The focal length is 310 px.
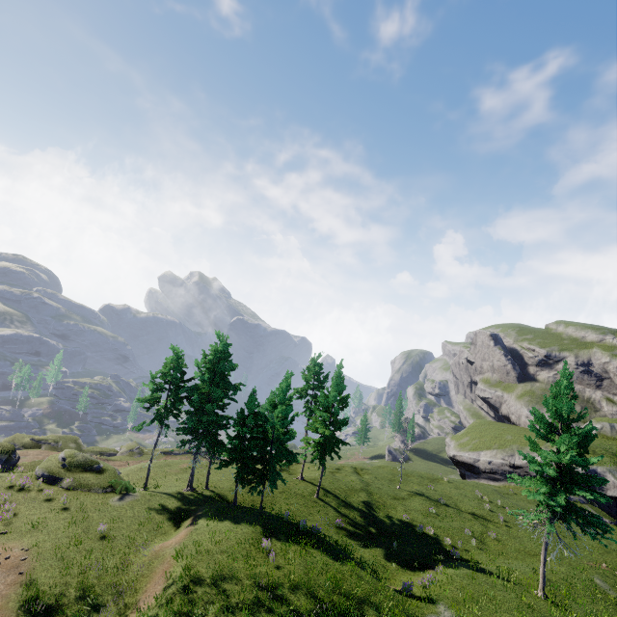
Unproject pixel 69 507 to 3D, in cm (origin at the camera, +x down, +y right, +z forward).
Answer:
(1373, -1646, 2128)

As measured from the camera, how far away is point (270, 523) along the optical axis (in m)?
20.6

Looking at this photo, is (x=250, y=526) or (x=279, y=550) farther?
(x=250, y=526)

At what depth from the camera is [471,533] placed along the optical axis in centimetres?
2905

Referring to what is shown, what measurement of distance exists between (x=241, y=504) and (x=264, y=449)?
4943 millimetres

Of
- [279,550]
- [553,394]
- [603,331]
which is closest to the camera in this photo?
[279,550]

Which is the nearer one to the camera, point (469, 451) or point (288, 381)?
point (288, 381)

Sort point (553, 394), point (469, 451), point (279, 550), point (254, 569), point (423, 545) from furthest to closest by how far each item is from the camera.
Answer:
point (469, 451) > point (423, 545) > point (553, 394) > point (279, 550) > point (254, 569)

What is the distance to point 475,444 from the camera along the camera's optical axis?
52.3 meters

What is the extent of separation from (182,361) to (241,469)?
11327mm

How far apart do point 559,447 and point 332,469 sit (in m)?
25.0

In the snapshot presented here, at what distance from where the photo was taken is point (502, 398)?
66.6 m

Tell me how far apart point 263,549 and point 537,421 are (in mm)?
20688

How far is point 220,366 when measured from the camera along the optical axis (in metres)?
27.0

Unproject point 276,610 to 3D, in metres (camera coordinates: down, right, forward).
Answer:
(13.53, -1.45, 13.81)

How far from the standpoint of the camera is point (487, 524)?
3070 centimetres

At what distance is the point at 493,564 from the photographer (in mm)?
24109

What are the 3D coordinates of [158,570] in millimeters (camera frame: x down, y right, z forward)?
(13920, -7972, 16406)

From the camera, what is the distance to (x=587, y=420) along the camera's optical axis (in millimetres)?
55312

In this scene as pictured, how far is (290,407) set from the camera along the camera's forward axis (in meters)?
24.4

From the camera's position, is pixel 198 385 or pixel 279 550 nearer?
pixel 279 550

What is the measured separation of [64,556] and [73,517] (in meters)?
2.98

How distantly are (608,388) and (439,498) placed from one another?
158ft
